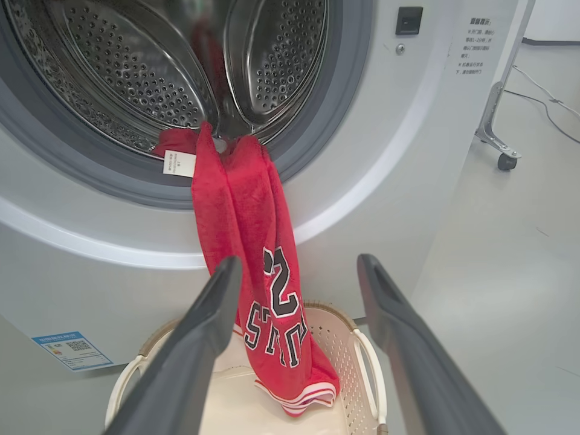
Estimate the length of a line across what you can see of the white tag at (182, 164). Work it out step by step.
Physical size ≈ 3.1 cm
Opposite edges: (164, 161), (194, 166)
Apparent size = √((194 - 164)² + (166 - 161)²) = 30 px
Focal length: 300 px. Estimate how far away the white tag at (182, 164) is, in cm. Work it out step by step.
Depth = focal length · physical size / apparent size = 300 · 3.1 / 30 = 31.0 cm
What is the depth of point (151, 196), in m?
0.305
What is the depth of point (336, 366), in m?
0.425
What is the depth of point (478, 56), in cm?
25.4
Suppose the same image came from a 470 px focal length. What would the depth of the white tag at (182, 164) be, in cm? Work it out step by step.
Depth = focal length · physical size / apparent size = 470 · 3.1 / 30 = 48.6 cm
